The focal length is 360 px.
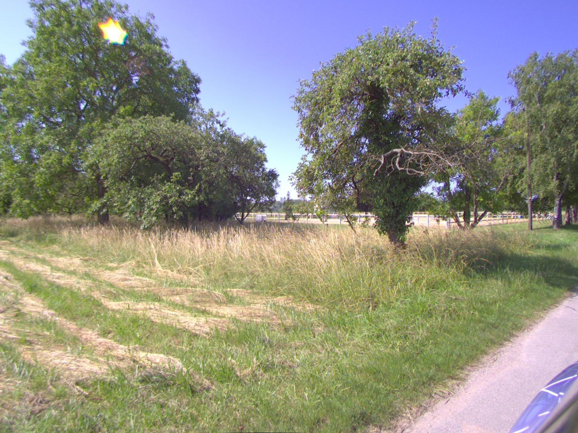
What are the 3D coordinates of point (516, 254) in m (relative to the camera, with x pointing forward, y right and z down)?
(11.52, 6.95, 1.13)

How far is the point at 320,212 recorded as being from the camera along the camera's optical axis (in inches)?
785

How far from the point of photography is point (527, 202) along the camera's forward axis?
3533cm

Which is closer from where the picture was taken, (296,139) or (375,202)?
(296,139)

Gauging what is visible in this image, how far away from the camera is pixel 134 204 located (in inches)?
562

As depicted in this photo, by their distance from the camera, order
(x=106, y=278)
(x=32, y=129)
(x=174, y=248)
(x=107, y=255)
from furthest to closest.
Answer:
(x=32, y=129), (x=107, y=255), (x=174, y=248), (x=106, y=278)

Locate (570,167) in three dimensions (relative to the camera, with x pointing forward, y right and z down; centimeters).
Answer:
(3244, 2413, -409)

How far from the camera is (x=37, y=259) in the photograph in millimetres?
11891

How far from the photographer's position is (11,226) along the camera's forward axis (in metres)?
20.8

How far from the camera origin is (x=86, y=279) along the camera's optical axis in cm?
821

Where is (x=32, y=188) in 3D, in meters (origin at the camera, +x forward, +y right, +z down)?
(17.42, -13.06, -1.38)

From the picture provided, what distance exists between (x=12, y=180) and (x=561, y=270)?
72.5 feet

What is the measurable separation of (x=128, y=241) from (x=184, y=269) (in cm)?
418

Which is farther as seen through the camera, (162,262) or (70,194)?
(70,194)

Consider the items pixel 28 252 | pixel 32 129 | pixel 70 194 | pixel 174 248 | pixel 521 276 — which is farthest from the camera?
pixel 70 194

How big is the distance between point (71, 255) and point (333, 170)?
389 inches

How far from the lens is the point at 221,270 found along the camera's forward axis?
832 cm

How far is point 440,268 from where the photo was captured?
8.07m

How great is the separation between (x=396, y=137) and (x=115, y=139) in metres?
10.6

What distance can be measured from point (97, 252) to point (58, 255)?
1.84 meters

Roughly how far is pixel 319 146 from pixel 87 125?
13.0m

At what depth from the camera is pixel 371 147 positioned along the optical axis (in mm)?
9066

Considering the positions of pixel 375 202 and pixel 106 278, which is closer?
pixel 106 278
